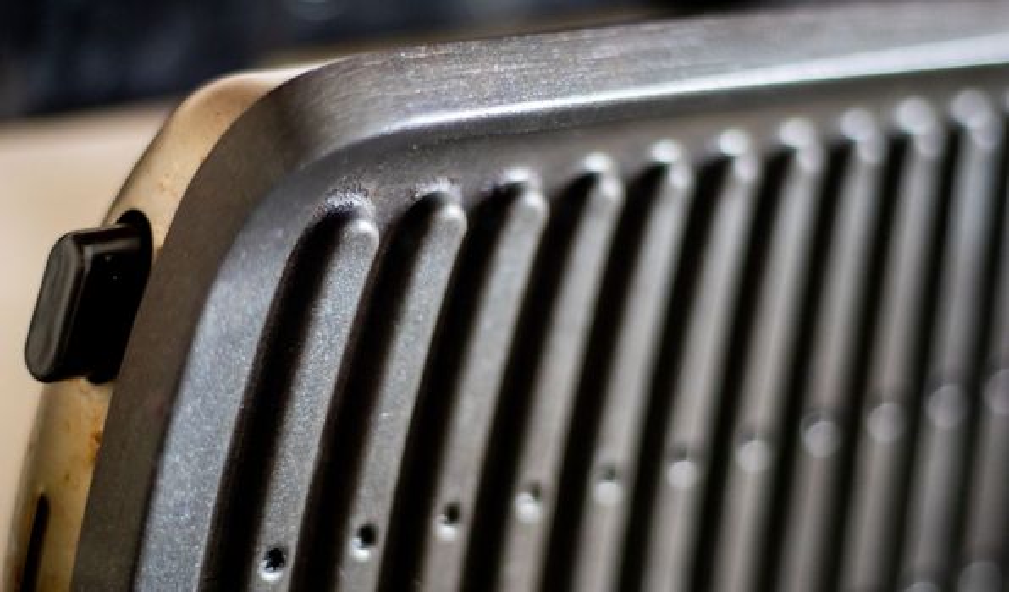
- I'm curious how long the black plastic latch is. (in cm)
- I make the black plastic latch about 2.2 cm.
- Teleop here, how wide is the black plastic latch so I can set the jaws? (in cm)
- I'd put it at 1.2 cm.
